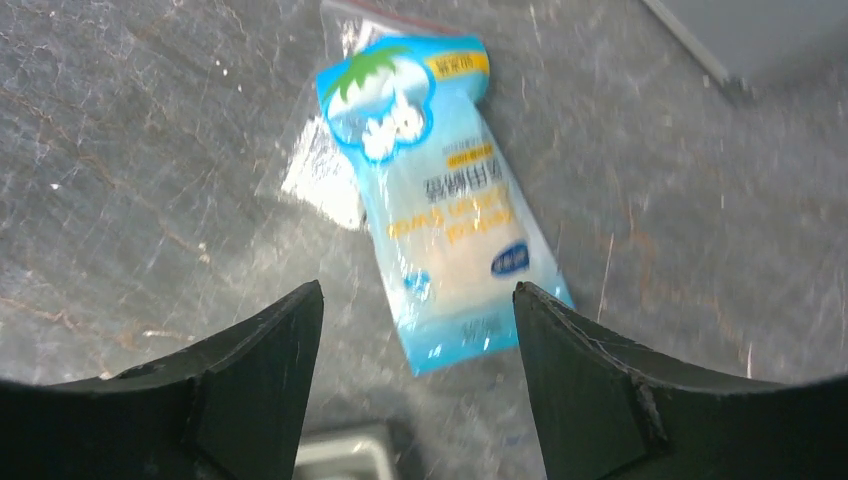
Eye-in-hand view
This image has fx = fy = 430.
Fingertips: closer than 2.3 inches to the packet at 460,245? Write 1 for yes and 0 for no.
0
